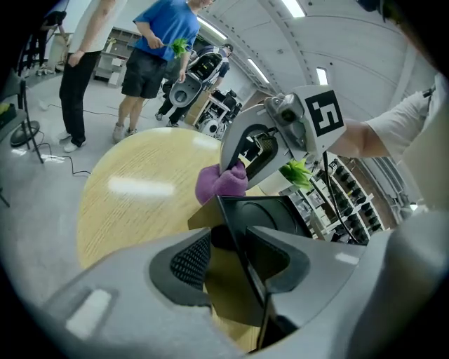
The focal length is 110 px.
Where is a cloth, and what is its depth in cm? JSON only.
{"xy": [220, 181], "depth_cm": 13.7}
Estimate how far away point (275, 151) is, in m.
0.16
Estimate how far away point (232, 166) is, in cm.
15.0
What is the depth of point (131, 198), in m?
0.13
